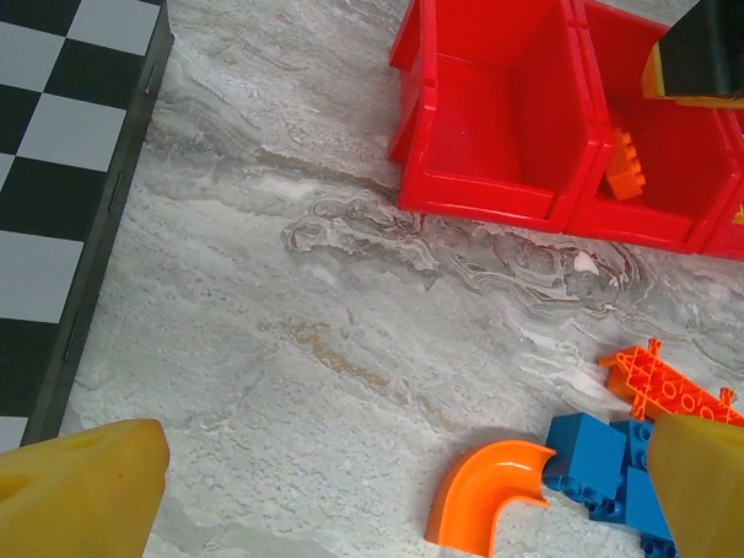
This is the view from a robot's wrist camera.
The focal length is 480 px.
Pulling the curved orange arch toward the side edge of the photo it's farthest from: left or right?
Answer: Left
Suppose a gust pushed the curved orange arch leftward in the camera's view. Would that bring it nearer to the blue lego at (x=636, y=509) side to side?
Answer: No
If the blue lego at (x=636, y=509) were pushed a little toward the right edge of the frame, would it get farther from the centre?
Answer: Yes
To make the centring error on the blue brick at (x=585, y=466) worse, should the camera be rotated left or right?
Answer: Left
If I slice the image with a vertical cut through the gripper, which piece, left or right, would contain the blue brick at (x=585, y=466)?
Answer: Right
